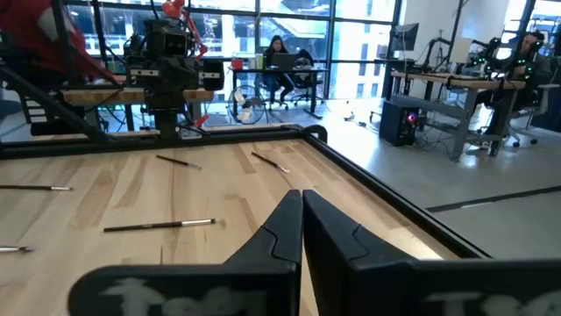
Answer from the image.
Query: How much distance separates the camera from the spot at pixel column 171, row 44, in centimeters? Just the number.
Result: 54.4
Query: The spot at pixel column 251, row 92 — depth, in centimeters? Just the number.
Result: 438.6
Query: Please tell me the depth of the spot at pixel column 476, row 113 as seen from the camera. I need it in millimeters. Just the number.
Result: 3302
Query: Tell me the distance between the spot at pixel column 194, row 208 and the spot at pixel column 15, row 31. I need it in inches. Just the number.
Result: 67.3
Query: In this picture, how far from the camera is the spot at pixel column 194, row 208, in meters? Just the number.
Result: 0.455
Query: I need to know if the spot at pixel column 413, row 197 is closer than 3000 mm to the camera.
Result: yes
